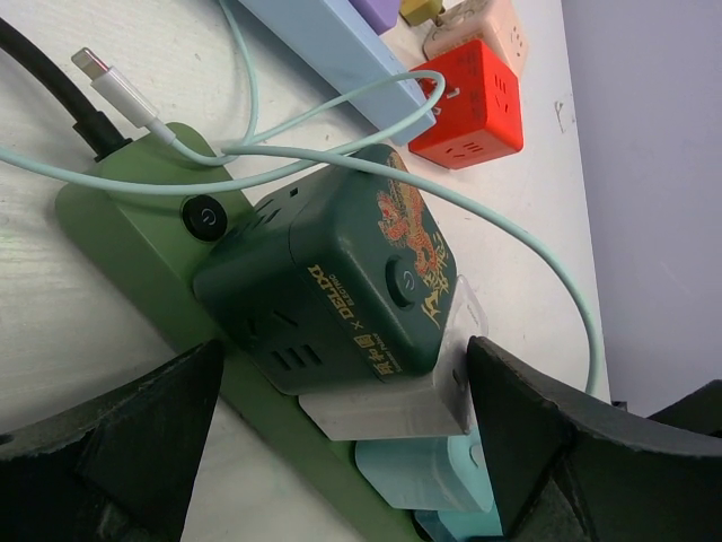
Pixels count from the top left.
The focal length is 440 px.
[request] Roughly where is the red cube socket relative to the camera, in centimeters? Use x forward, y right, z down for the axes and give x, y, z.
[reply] 26.9, 6.7, -8.9
